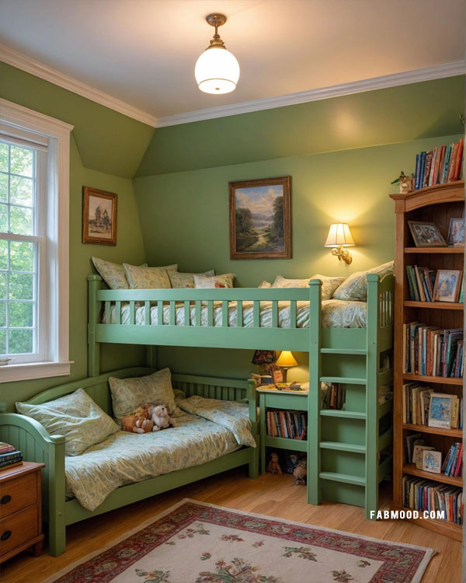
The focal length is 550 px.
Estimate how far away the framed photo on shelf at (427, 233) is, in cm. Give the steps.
Opposite edges: (408, 221), (446, 245)
Actual size ≈ 27.9 cm
Size in pixels = √((446 - 408)² + (245 - 221)²) = 45 px
Distance = focal length × actual size / size in pixels = 550 × 27.9 / 45 = 341.0 cm
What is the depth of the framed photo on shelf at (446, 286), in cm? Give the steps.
Opposite edges: (447, 269), (447, 302)
Actual size ≈ 19.5 cm
Size in pixels = 302 - 269 = 33 px
Distance = focal length × actual size / size in pixels = 550 × 19.5 / 33 = 325.0 cm
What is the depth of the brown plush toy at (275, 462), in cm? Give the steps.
Opposite edges: (272, 453), (277, 474)
Actual size ≈ 16.6 cm
Size in pixels = √((277 - 272)² + (474 - 453)²) = 22 px
Distance = focal length × actual size / size in pixels = 550 × 16.6 / 22 = 415.0 cm
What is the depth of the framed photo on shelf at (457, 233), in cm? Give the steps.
Opposite edges: (456, 218), (456, 246)
Actual size ≈ 16.7 cm
Size in pixels = 246 - 218 = 28 px
Distance = focal length × actual size / size in pixels = 550 × 16.7 / 28 = 328.0 cm
